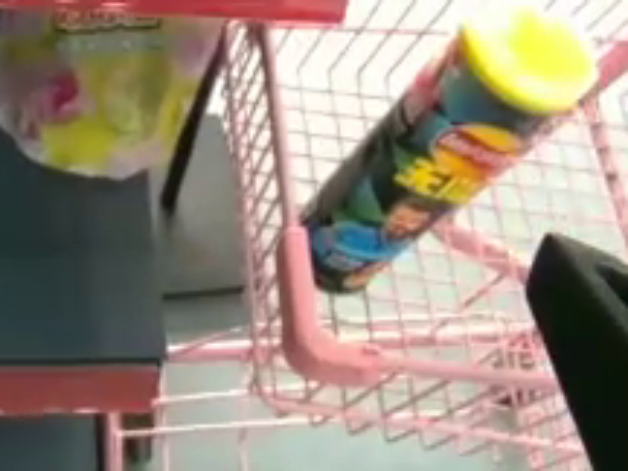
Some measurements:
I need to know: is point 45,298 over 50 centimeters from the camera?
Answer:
yes
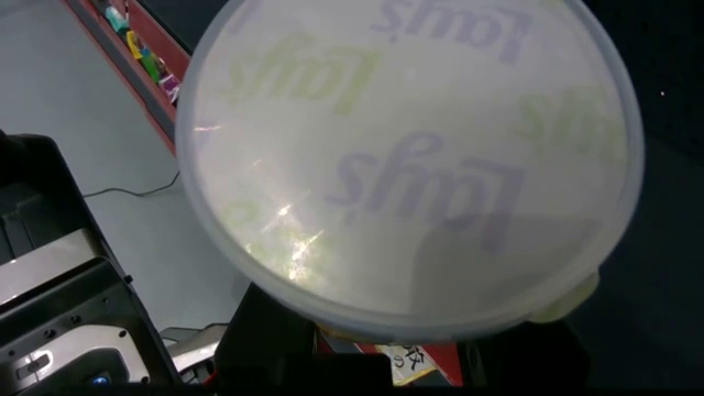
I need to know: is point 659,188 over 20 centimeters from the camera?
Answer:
yes
